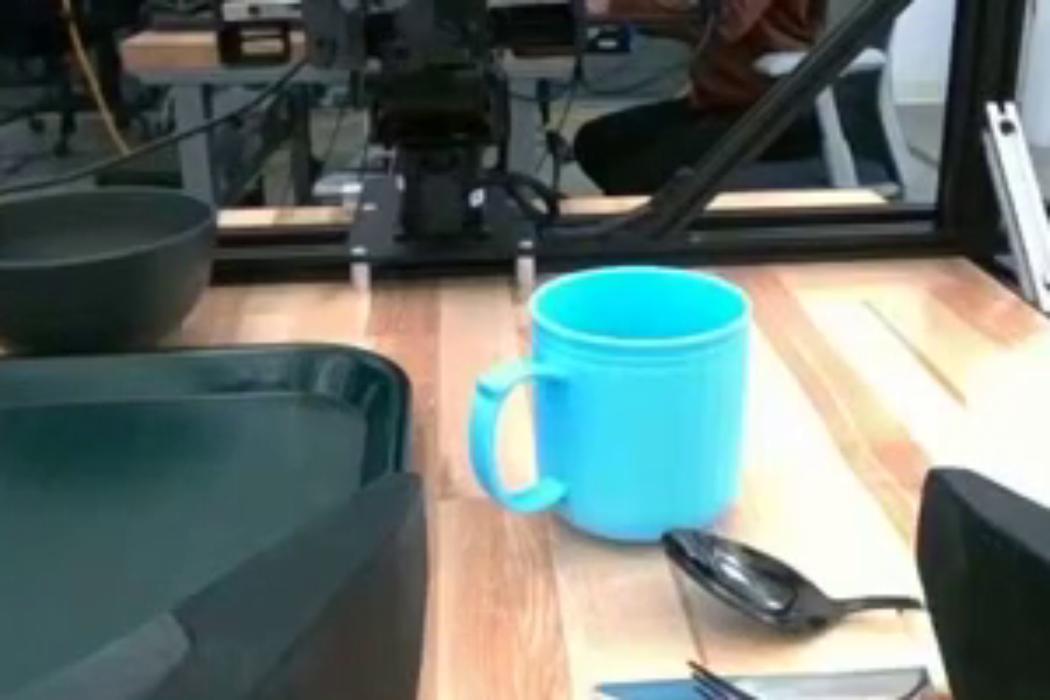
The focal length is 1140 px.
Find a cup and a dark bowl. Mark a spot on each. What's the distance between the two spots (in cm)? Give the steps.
Cup: at (631, 369), depth ≈ 40.8 cm
Dark bowl: at (71, 267), depth ≈ 54.7 cm
Difference across the image ≈ 26.8 cm
Depth difference = 54.7 - 40.8 = 13.9 cm
Total distance = √(difference across the image² + depth difference²) = √(26.8² + 13.9²) = 30.2 cm
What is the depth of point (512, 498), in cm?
42.6
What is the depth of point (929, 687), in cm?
36.4
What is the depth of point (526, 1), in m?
0.576
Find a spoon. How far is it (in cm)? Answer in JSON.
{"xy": [740, 575], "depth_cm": 39.3}
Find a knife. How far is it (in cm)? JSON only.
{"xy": [848, 687], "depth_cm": 36.4}
